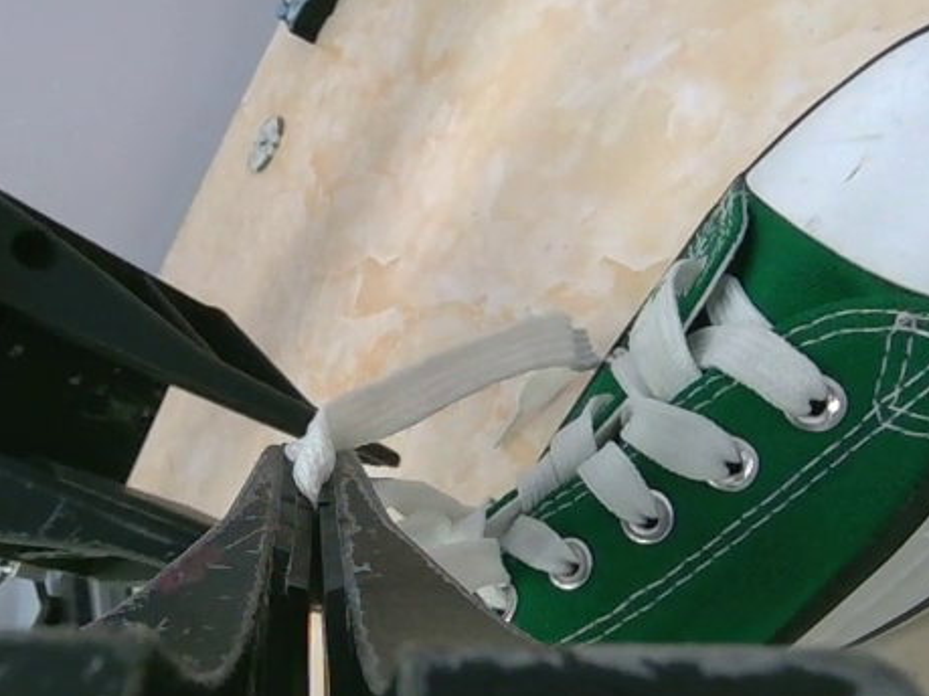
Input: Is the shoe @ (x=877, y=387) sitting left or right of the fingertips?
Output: Confirmed: right.
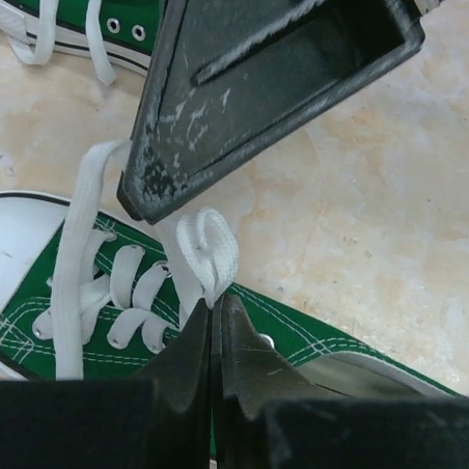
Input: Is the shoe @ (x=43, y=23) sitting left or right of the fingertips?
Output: Confirmed: left.
